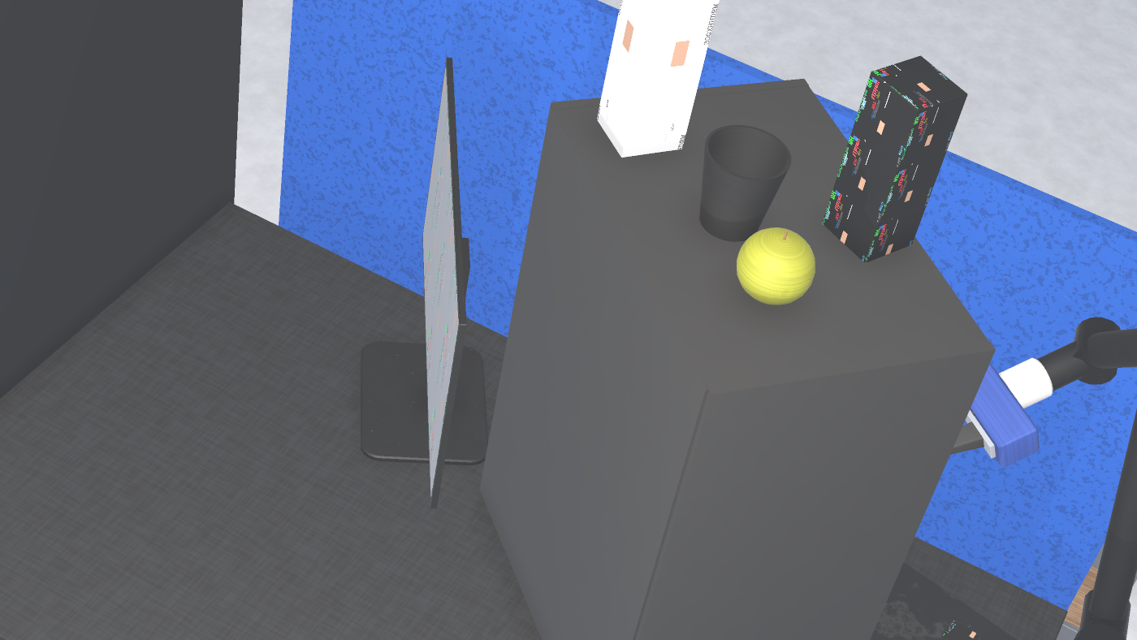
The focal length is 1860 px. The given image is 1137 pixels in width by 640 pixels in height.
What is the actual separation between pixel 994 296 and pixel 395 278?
0.98 m

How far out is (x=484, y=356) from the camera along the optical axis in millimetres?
2622

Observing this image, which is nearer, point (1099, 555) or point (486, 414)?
point (486, 414)

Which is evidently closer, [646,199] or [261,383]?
[646,199]

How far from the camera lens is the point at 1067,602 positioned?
2.67m

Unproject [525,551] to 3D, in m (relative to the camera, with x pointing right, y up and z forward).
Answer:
(-0.052, -0.285, 2.292)

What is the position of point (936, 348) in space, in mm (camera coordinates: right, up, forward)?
(361, -28, 1824)

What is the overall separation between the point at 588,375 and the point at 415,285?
3.204 ft

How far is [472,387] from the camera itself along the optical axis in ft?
8.40

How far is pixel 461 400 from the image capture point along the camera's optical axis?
254.0cm

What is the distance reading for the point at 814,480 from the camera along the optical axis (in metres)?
1.89

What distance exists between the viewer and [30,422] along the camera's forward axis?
7.889 feet

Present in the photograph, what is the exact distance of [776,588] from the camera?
2.00 metres

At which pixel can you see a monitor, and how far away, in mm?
(405, 363), 2575 mm

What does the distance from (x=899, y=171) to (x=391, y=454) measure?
897 millimetres

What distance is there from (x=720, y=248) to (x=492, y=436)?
57.7 cm

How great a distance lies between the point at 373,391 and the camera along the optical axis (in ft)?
8.29
